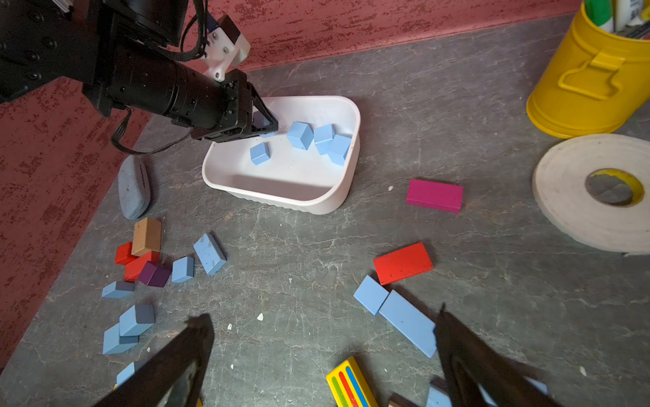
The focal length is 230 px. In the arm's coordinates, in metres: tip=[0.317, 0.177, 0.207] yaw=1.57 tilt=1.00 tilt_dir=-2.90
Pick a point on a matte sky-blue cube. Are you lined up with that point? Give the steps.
Matte sky-blue cube: pixel (371, 294)
Spot straight below the gripper: (381, 332)
Error right in the picture ~ -0.006 m
Error up in the picture ~ 0.035 m
Picture right, in the arm's axes = (cos(yaw), sin(yaw)) = (cos(1.57), sin(1.57)) = (0.001, 1.000)
Picture up, in the arm's axes = (-sin(yaw), cos(yaw)) = (-1.000, 0.001)
Move = error right * picture right + error up * picture up = -0.006 * (0.001, 1.000) + 0.035 * (-1.000, 0.001) = (-0.035, -0.006) m
New position = tip + move = (0.317, 0.177) + (-0.035, -0.006) = (0.282, 0.171) m
Length of the move = sqrt((-0.035)**2 + (-0.006)**2) = 0.036 m
Lined up (within 0.02 m)? 0.036 >= 0.02, so no
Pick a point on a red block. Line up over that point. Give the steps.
Red block: pixel (405, 263)
Spot straight below the gripper: (381, 332)
Error right in the picture ~ 0.036 m
Error up in the picture ~ 0.065 m
Picture right, in the arm's axes = (cos(yaw), sin(yaw)) = (cos(1.57), sin(1.57)) = (0.001, 1.000)
Picture up, in the arm's axes = (-sin(yaw), cos(yaw)) = (-1.000, 0.001)
Move = error right * picture right + error up * picture up = 0.036 * (0.001, 1.000) + 0.065 * (-1.000, 0.001) = (-0.065, 0.036) m
New position = tip + move = (0.317, 0.177) + (-0.065, 0.036) = (0.252, 0.213) m
Length of the move = sqrt((-0.065)**2 + 0.036**2) = 0.074 m
Lined up before moving (within 0.02 m)? 0.074 >= 0.02, so no
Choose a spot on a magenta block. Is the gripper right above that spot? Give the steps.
Magenta block: pixel (430, 194)
Spot straight below the gripper: (381, 332)
Error right in the picture ~ 0.077 m
Error up in the picture ~ 0.141 m
Picture right, in the arm's axes = (cos(yaw), sin(yaw)) = (cos(1.57), sin(1.57)) = (0.001, 1.000)
Picture up, in the arm's axes = (-sin(yaw), cos(yaw)) = (-1.000, 0.001)
Move = error right * picture right + error up * picture up = 0.077 * (0.001, 1.000) + 0.141 * (-1.000, 0.001) = (-0.141, 0.077) m
New position = tip + move = (0.317, 0.177) + (-0.141, 0.077) = (0.176, 0.254) m
Length of the move = sqrt((-0.141)**2 + 0.077**2) = 0.161 m
Lined up (within 0.02 m)? 0.161 >= 0.02, so no
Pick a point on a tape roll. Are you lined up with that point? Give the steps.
Tape roll: pixel (556, 192)
Spot straight below the gripper: (381, 332)
Error right in the picture ~ 0.199 m
Error up in the picture ~ 0.124 m
Picture right, in the arm's axes = (cos(yaw), sin(yaw)) = (cos(1.57), sin(1.57)) = (0.001, 1.000)
Picture up, in the arm's axes = (-sin(yaw), cos(yaw)) = (-1.000, 0.001)
Move = error right * picture right + error up * picture up = 0.199 * (0.001, 1.000) + 0.124 * (-1.000, 0.001) = (-0.124, 0.199) m
New position = tip + move = (0.317, 0.177) + (-0.124, 0.199) = (0.193, 0.376) m
Length of the move = sqrt((-0.124)**2 + 0.199**2) = 0.234 m
Lined up (within 0.02 m)? 0.234 >= 0.02, so no
